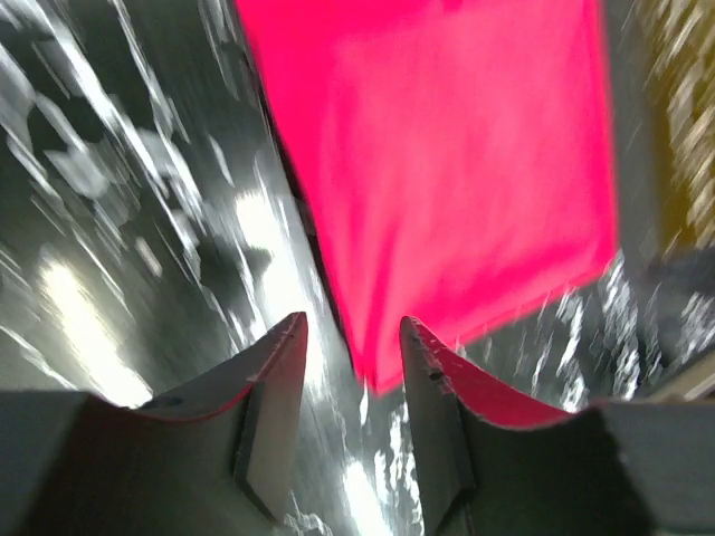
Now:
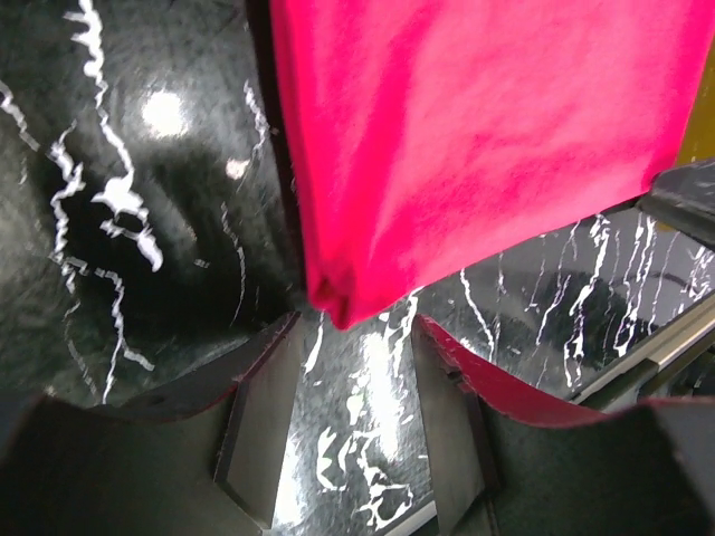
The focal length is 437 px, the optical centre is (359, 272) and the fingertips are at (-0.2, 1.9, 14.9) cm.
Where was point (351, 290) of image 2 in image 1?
[375, 365]
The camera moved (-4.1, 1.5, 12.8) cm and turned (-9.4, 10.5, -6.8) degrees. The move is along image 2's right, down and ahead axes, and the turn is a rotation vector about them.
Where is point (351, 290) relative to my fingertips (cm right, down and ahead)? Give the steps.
In image 1: (375, 365)
Lens distortion: small
Corrected for the turn = (375, 365) rotated by (9.4, -10.5, 6.8) degrees = (288, 289)
Shift in x = 288 − 351 = -63 px
Pixels from centre = 288 − 359 = -71 px
Depth = (focal length × move right − pixels from centre × move ahead) / shift = (437 × (-4.1) − (-71) × 12.8) / (-63) = (-1791.7 − (-908.8)) / (-63) = -882.9 / (-63) = 14.0 cm
Right of the camera = (x − centre x) × depth / focal length = (351 − 359) × 14.0 / 437 = -0.3 cm
Down from the camera = (y − centre y) × depth / focal length = (290 − 272) × 14.0 / 437 = 0.6 cm
From the fingertips = (right, down, depth) − fingertips = (-0.3, 0.6, 14.0) − (-0.2, 1.9, 14.9) = (-0.1, -1.3, -0.9) cm
Between the fingers? maybe
